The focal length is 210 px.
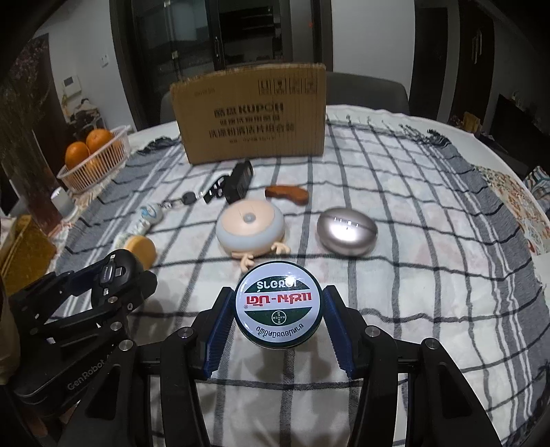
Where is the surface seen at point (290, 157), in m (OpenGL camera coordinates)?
(0.020, 0.129, -0.332)

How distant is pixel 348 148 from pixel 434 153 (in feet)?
0.733

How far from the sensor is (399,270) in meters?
0.186

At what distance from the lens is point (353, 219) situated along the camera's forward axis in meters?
0.197

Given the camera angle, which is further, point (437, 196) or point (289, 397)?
point (437, 196)

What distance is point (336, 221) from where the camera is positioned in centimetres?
20.1

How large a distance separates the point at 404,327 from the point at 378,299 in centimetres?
3.7

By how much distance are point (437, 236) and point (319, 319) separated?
0.212 meters

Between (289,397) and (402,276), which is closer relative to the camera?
(289,397)

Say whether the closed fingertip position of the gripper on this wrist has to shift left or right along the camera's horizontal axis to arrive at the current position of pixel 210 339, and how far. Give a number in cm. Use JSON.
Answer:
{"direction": "left", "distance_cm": 2.7}

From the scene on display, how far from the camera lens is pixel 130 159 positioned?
0.397 meters

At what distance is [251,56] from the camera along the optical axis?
7.945ft

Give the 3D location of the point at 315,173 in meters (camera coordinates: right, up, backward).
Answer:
(0.055, 0.093, -0.298)

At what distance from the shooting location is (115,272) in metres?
0.121

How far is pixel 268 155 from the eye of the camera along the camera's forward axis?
1.073ft

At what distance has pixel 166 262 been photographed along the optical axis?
212 mm

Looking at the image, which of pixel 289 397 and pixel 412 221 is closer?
pixel 289 397

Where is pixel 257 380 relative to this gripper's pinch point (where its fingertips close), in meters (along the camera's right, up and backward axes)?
(-0.017, -0.073, -0.005)

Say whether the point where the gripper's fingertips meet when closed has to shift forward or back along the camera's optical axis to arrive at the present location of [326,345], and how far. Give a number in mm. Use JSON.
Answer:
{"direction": "forward", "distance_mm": 20}

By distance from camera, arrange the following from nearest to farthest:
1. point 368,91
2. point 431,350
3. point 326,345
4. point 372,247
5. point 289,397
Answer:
1. point 431,350
2. point 289,397
3. point 326,345
4. point 372,247
5. point 368,91

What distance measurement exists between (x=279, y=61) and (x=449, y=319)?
3499 mm

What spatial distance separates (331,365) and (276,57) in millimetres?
3728

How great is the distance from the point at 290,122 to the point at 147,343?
329 millimetres

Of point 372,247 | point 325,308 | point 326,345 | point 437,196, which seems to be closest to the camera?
point 325,308

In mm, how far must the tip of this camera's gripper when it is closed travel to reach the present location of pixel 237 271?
82

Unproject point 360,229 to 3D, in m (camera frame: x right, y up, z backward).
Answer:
(0.079, 0.007, -0.191)

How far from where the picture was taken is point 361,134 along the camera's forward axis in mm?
398
